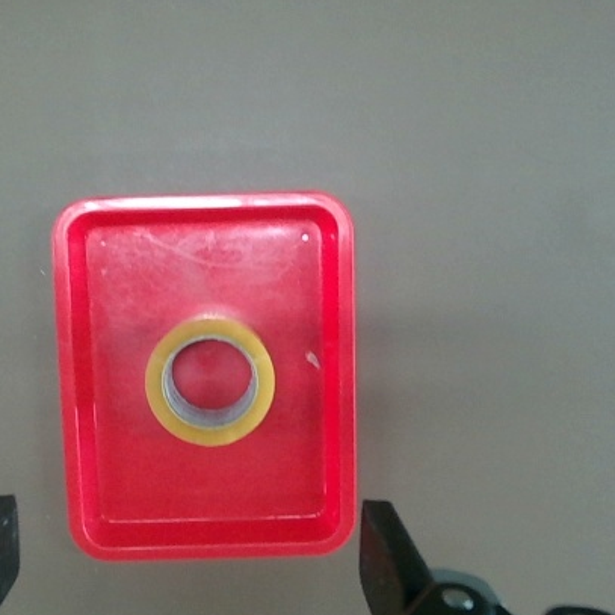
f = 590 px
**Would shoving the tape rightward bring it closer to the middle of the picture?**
Yes.

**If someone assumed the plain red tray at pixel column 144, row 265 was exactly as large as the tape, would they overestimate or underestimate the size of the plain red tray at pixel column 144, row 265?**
Underestimate.

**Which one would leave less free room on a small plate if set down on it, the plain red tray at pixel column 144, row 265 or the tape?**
The plain red tray.

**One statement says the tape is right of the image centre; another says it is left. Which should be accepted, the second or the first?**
The second.

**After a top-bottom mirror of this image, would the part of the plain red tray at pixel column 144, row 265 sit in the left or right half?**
Left.

